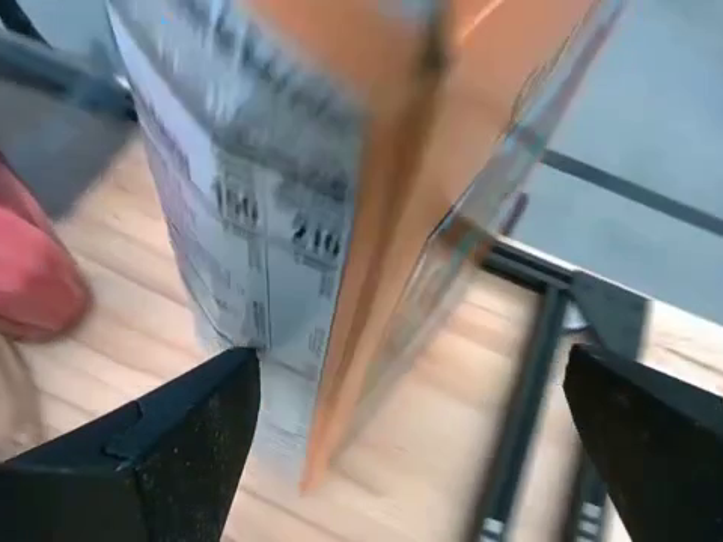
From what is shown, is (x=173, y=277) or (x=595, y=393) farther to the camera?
(x=173, y=277)

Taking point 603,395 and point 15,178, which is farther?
point 15,178

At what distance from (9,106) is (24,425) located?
11.47 inches

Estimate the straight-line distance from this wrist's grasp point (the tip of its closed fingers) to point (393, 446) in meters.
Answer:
0.245

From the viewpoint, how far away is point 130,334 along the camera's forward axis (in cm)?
35.4

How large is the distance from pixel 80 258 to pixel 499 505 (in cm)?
35.1

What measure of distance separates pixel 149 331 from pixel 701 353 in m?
0.426

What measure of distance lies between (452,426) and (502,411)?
0.039 meters

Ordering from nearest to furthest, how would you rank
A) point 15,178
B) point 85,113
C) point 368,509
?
point 15,178
point 368,509
point 85,113

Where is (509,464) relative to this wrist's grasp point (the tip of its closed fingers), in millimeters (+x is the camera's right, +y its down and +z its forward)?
(85, 108, 210)

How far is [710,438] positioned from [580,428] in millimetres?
37

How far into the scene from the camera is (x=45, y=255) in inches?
11.43

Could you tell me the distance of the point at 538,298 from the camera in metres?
0.392

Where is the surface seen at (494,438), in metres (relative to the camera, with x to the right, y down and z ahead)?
(0.094, 0.118, 0.340)

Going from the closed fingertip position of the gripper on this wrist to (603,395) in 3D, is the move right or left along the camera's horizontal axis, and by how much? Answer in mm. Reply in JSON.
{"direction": "right", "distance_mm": 33}

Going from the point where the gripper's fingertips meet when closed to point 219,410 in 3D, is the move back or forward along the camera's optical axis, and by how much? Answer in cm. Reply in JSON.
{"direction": "back", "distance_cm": 2.6}

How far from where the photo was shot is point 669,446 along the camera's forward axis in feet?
0.247

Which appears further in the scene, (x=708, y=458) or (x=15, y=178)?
(x=15, y=178)

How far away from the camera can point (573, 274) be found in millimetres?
383

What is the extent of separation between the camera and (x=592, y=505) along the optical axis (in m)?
0.307

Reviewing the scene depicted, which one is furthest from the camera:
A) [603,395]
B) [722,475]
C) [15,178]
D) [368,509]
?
[368,509]

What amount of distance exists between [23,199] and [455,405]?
0.297 m

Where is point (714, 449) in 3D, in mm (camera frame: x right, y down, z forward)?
(49, 25, 66)

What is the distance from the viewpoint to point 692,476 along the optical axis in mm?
71

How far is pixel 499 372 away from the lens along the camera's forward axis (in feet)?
1.196

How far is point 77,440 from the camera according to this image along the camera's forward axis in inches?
2.52

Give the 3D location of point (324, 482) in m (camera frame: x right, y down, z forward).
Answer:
(-0.024, 0.137, 0.317)
